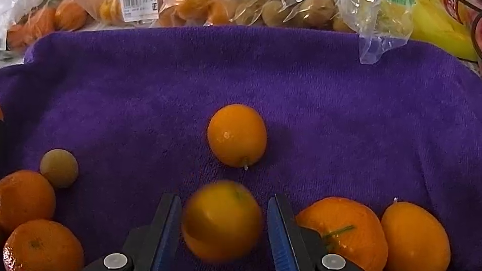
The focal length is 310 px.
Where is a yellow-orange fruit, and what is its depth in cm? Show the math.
Position in the image: (221, 227)
Edges: (211, 182), (231, 260)
Size in pixels = √((231 - 211)² + (260 - 182)²) = 81 px
Physical size ≈ 3.3 cm
Depth = focal length × physical size / size in pixels = 310 × 3.3 / 81 = 12.6 cm
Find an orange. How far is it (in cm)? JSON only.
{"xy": [416, 242], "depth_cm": 10.2}
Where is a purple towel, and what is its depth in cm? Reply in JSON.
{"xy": [320, 93], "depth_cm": 20.4}
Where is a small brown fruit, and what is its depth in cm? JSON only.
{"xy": [59, 167], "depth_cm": 16.6}
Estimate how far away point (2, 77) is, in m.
0.209
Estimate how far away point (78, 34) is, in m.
0.246
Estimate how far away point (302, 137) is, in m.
0.182
